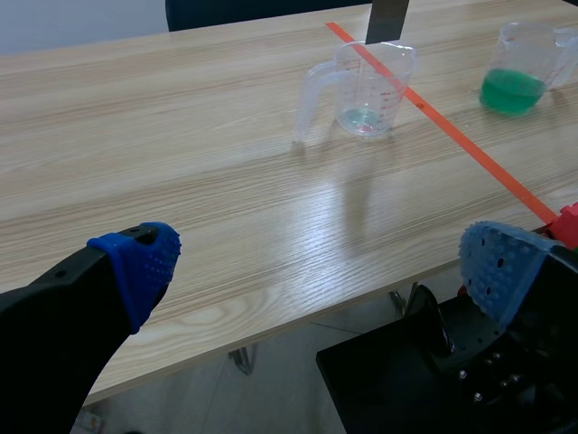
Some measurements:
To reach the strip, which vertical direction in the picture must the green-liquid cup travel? down
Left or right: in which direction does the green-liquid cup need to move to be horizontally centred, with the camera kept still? left
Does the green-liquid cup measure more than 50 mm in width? yes
